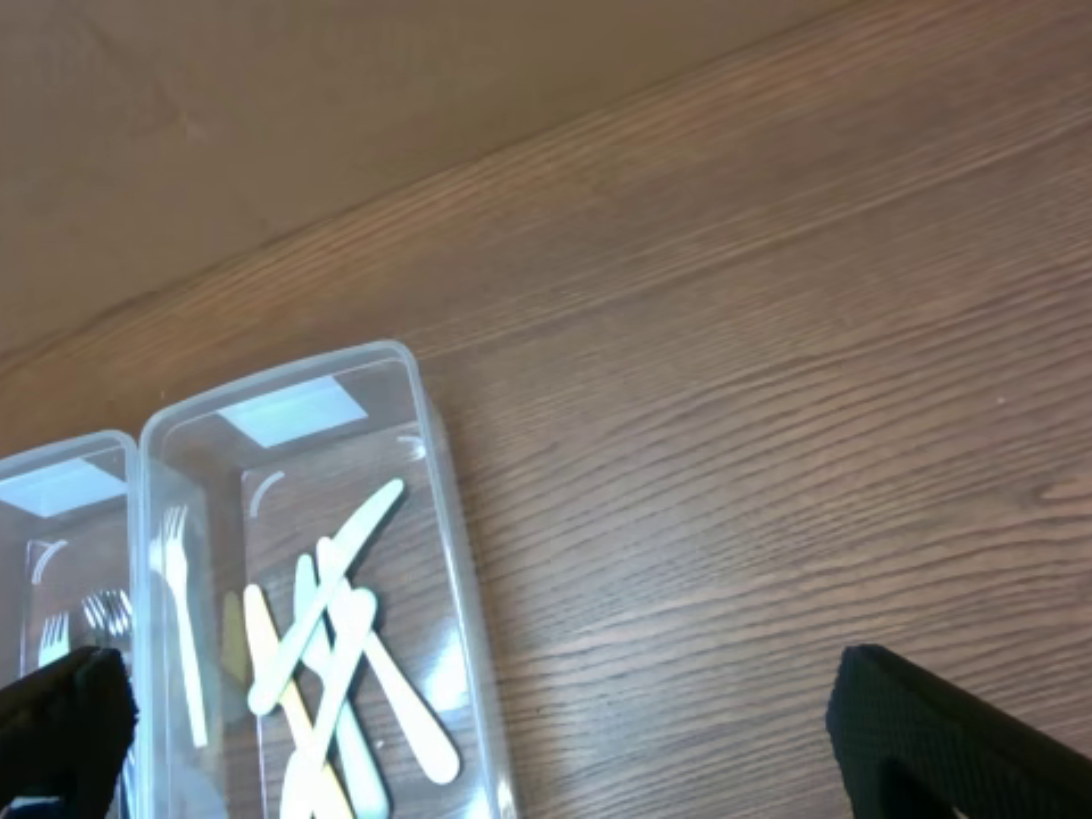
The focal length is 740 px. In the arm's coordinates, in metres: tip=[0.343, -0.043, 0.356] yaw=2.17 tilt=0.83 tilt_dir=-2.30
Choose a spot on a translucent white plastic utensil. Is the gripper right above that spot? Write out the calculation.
Translucent white plastic utensil: at (435, 751)
Going straight down, the gripper lands at: (630, 688)
Error right in the image ≈ -0.115 m
Error up in the image ≈ -0.035 m
Image right, in the arm's axes = (cos(yaw), sin(yaw)) = (cos(2.17), sin(2.17)) = (-0.564, 0.826)
Image up, in the arm's axes = (-sin(yaw), cos(yaw)) = (-0.826, -0.564)
Move = error right · image right + error up · image up = -0.115 · (-0.564, 0.826) + (-0.035) · (-0.826, -0.564) = (0.094, -0.075) m
Target = tip + move = (0.343, -0.043) + (0.094, -0.075) = (0.437, -0.118) m
Length of the move = √(0.094² + (-0.075)²) = 0.120 m
Lined up (within 0.02 m)? 0.120 ≥ 0.02, so no
